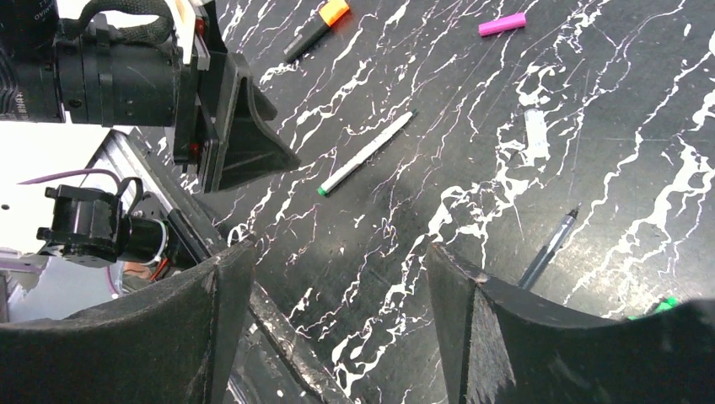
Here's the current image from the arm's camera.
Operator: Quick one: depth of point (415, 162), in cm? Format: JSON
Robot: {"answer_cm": 36.2}
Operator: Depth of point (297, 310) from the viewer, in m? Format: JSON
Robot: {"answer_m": 0.385}
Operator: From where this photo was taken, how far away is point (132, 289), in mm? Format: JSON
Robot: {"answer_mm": 528}
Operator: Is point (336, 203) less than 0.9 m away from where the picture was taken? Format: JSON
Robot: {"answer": true}
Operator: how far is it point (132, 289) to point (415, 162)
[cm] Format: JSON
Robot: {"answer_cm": 45.1}
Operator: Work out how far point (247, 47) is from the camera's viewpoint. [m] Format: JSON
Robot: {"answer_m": 0.545}
